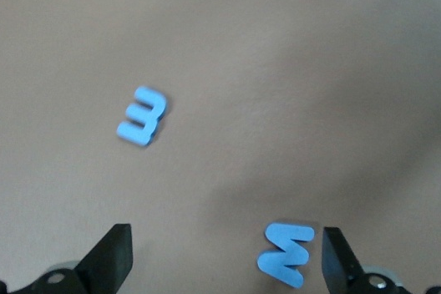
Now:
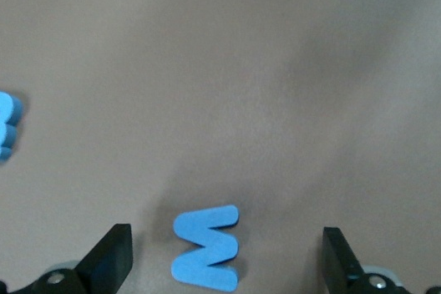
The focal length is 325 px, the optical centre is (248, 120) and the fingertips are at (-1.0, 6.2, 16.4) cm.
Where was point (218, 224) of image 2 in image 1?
[298, 238]
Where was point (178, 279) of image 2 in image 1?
[261, 269]
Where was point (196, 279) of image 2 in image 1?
[275, 273]
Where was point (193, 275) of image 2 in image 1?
[273, 269]
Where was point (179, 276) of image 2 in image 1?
[263, 267]
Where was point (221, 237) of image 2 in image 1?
[298, 248]
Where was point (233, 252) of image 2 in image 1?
[304, 261]
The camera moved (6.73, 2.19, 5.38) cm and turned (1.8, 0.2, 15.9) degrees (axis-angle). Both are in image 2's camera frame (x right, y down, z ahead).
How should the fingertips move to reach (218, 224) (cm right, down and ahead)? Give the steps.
Same point in image 1: (298, 238)
Lens distortion: small
Without the rotation = (298, 238) rotated by (-1.8, -0.2, -15.9) degrees = (330, 231)
Disparity in x = 330 - 218 = 112 px
Pixels from centre = 330 - 248 = 82 px
Depth = (focal length · move right - pixels from centre · move ahead) / disparity = (325 · 6.73 - 82 · 5.38) / 112 = (2187.25 - 441.16) / 112 = 1746.09 / 112 = 15.6 cm
Right of the camera = (x - centre x) · depth / focal length = (218 - 248) · 15.6 / 325 = -1.4 cm
Down from the camera = (y - centre y) · depth / focal length = (224 - 120) · 15.6 / 325 = 5.0 cm
Offset = (right, down, depth) - fingertips = (-1.4, 5.0, 15.6) - (-1.0, 6.2, 16.4) = (-0.4, -1.2, -0.8) cm
Between the fingers? maybe
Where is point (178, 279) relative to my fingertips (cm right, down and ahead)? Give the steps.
Same point in image 1: (261, 269)
Lens distortion: small
Without the rotation = (261, 269) rotated by (-1.8, -0.2, -15.9) degrees = (302, 272)
Disparity in x = 302 - 178 = 124 px
Pixels from centre = 302 - 248 = 54 px
Depth = (focal length · move right - pixels from centre · move ahead) / disparity = (325 · 6.73 - 54 · 5.38) / 124 = (2187.25 - 290.52) / 124 = 1896.73 / 124 = 15.3 cm
Right of the camera = (x - centre x) · depth / focal length = (178 - 248) · 15.3 / 325 = -3.3 cm
Down from the camera = (y - centre y) · depth / focal length = (279 - 120) · 15.3 / 325 = 7.5 cm
Offset = (right, down, depth) - fingertips = (-3.3, 7.5, 15.3) - (-1.0, 6.2, 16.4) = (-2.3, 1.3, -1.1) cm
Between the fingers? maybe
